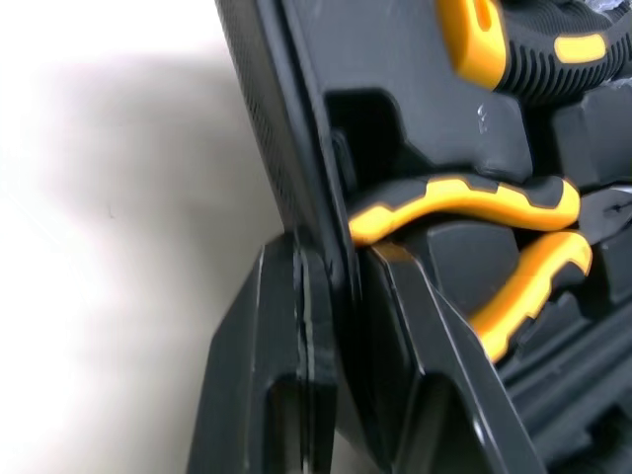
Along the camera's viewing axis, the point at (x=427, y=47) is 9.8 centimeters out.
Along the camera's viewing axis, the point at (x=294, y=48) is 7.4 centimeters out.
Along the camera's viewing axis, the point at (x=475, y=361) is 5.9 centimeters out.
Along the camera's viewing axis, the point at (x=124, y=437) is 10.9 centimeters out.
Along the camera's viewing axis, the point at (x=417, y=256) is 9.3 centimeters out.
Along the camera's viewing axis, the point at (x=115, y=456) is 10.7 centimeters out.
